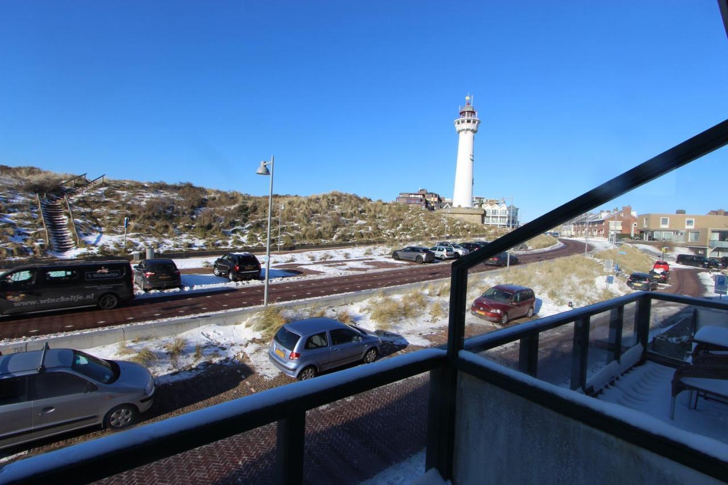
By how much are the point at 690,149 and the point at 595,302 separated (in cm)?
205

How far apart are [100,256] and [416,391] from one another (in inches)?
1222

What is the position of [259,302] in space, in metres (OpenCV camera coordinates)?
(-4.68, 2.69, 16.47)

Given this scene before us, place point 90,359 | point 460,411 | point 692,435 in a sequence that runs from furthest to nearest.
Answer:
point 90,359
point 460,411
point 692,435

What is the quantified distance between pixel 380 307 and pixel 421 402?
12.4 metres

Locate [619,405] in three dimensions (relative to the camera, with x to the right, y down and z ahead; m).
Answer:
(1.26, 0.81, 1.83)

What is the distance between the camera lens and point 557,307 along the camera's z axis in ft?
9.84

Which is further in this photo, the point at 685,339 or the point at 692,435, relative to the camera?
the point at 685,339

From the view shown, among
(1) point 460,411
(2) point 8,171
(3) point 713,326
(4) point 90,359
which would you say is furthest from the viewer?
(2) point 8,171

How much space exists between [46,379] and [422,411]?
6.70 metres

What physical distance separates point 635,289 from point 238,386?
8.13m

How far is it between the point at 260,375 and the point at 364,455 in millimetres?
6581

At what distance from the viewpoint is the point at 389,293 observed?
59.2 ft

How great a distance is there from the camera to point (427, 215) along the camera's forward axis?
62406 mm

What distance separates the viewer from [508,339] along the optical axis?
99.8 inches

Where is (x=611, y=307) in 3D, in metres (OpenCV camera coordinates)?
(2.33, 0.62, 3.49)

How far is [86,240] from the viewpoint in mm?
30250

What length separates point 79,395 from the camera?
20.7 ft

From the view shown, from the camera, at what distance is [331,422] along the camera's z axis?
3.03m

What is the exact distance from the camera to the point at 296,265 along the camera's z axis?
2906 centimetres

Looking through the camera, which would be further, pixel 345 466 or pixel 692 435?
pixel 345 466

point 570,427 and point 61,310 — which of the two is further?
point 61,310

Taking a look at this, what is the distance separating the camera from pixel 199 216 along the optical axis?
41219mm
